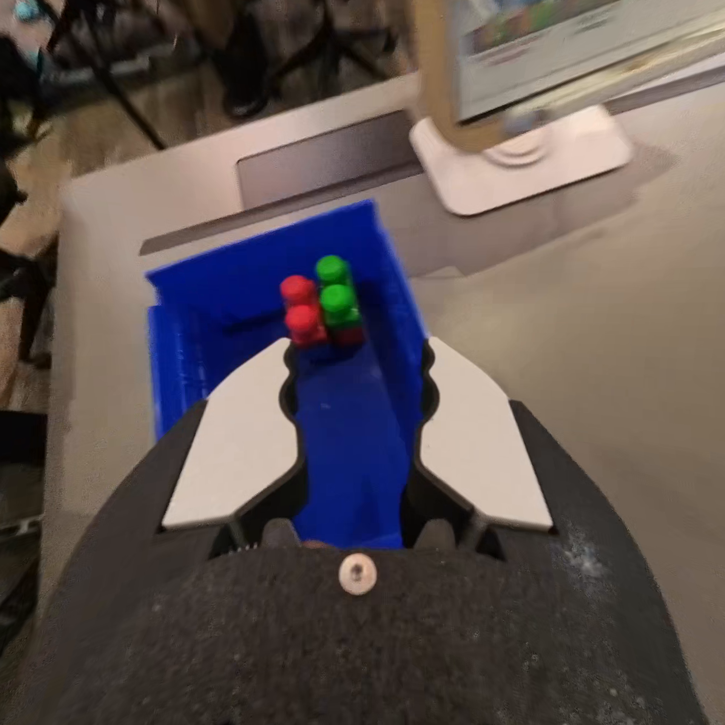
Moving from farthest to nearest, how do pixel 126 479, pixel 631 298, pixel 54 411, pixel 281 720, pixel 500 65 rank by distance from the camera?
pixel 54 411 → pixel 631 298 → pixel 500 65 → pixel 126 479 → pixel 281 720

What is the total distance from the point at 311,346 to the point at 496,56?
25.7 cm

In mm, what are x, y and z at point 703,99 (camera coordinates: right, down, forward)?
(416, -320, 371)

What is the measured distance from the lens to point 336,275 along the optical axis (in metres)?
0.273

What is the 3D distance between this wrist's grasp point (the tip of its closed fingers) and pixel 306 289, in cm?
15.2

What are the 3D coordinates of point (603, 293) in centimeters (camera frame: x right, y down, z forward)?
(25.3, -7.3, 31.9)

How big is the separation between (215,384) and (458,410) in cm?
28.0

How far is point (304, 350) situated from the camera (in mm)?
294

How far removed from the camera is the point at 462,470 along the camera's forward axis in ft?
0.230

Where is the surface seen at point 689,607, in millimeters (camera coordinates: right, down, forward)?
(259, 194, 241)

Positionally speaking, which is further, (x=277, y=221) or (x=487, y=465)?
(x=277, y=221)

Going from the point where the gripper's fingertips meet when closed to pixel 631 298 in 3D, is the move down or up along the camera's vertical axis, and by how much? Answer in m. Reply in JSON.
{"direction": "up", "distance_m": 0.057}

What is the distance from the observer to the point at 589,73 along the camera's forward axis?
0.233m

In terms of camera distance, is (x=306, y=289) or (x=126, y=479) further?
(x=306, y=289)

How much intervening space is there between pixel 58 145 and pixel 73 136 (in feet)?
0.300

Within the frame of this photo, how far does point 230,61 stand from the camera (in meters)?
1.389

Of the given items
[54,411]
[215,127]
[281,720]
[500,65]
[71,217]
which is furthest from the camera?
[215,127]

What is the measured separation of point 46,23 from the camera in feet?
6.389

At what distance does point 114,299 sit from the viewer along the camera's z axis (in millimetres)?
390

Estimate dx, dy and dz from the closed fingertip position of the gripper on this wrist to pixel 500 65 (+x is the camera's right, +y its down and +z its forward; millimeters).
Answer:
(100, -202, 74)

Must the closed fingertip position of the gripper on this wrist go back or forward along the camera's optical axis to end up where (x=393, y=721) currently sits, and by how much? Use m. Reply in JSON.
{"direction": "back", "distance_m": 0.107}

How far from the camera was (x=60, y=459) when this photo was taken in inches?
13.25

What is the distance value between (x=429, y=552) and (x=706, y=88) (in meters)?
0.642

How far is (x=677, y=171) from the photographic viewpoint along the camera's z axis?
0.348 m

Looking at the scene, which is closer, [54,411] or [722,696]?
[722,696]

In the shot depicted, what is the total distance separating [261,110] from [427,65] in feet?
5.714

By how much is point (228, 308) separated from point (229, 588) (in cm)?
32.7
